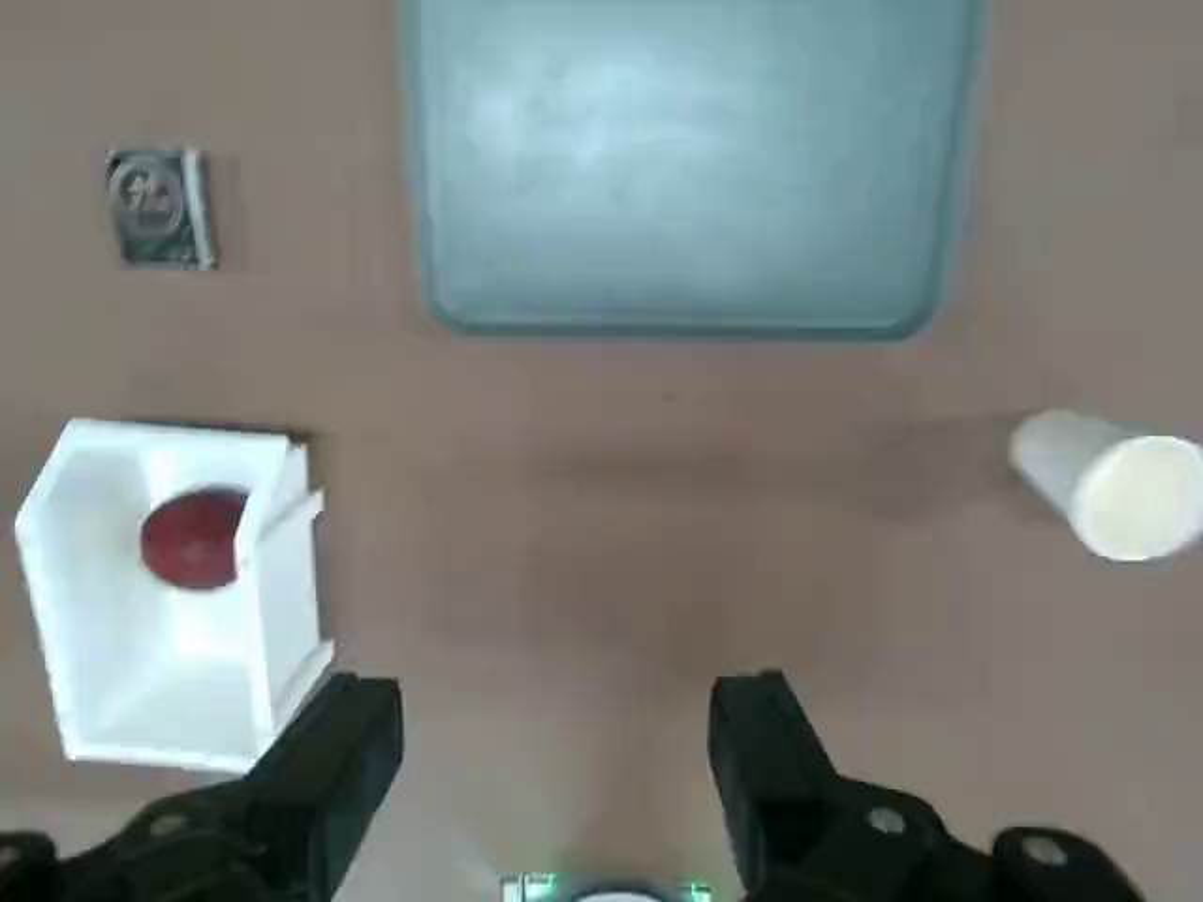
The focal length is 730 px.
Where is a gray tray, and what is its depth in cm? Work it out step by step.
Position in the image: (662, 168)
Edge pixels: (412, 170), (963, 170)
Size in the image = 963 - 412 = 551 px
Real size ≈ 35.8 cm
Distance = focal length × real size / size in the image = 730 × 35.8 / 551 = 47.4 cm
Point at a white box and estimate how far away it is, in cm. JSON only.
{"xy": [177, 677], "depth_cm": 59.1}
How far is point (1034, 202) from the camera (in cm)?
46.9
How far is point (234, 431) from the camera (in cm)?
54.8
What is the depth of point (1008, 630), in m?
0.57
